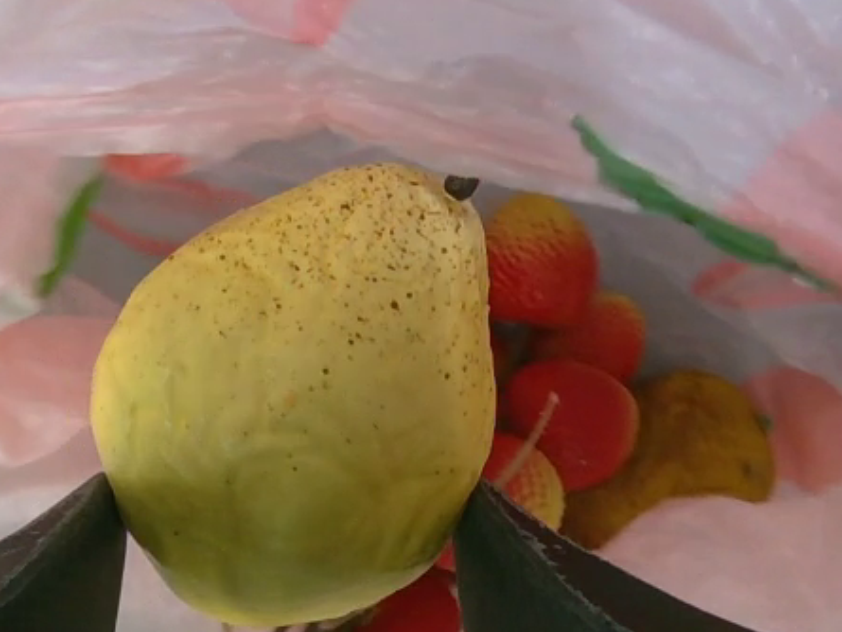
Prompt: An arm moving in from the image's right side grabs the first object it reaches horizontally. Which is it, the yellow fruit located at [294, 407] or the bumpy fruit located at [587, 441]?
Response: the bumpy fruit

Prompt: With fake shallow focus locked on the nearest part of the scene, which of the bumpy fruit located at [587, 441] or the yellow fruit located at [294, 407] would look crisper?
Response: the yellow fruit

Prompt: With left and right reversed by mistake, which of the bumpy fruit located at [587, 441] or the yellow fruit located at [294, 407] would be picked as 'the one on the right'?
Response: the yellow fruit

